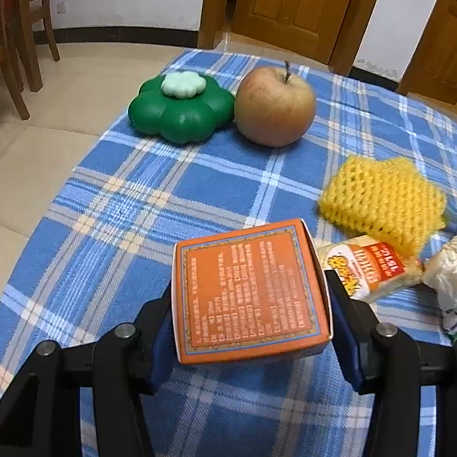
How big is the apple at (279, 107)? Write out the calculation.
Actual size ≈ 6.5 cm
Edges: (234, 103), (316, 112)
Size in the image = √((316 - 234)² + (112 - 103)²) = 82 px
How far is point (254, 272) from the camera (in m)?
0.087
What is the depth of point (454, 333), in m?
0.148
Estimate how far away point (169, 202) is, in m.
0.185
